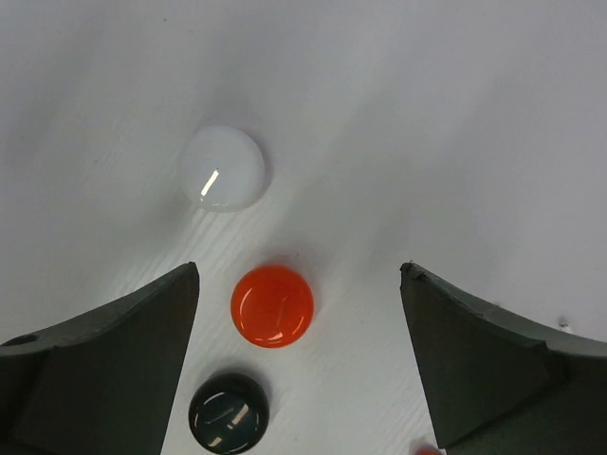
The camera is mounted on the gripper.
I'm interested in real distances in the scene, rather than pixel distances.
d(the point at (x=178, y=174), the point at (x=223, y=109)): 4.7 cm.
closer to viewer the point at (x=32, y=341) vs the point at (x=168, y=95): The point at (x=32, y=341).
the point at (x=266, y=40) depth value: 21.8 cm.
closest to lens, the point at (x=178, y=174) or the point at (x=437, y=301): The point at (x=437, y=301).
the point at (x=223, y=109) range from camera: 22.1 cm.
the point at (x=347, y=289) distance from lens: 23.1 cm.
